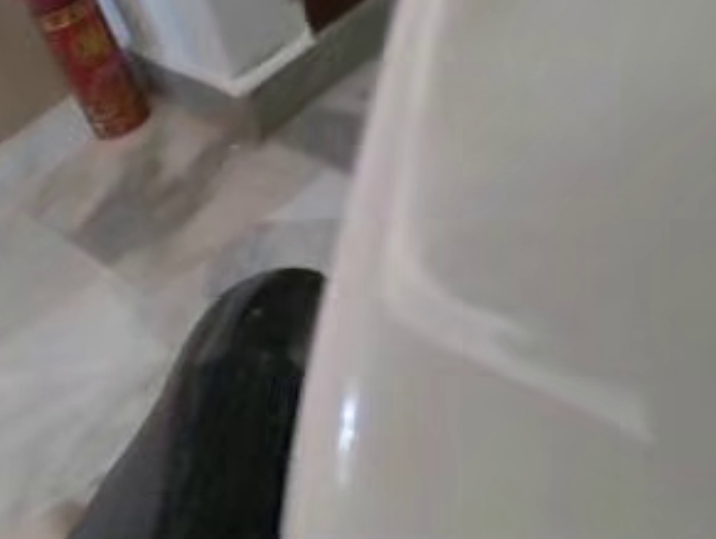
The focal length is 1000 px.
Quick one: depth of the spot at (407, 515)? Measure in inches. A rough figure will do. 3 in.
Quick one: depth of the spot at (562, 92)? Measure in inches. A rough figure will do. 3 in.
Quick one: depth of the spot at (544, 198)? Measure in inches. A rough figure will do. 3 in.
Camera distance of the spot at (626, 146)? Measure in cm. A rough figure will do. 7 cm.
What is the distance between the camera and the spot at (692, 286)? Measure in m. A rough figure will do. 0.06 m.
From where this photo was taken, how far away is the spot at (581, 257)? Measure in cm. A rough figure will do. 7 cm.
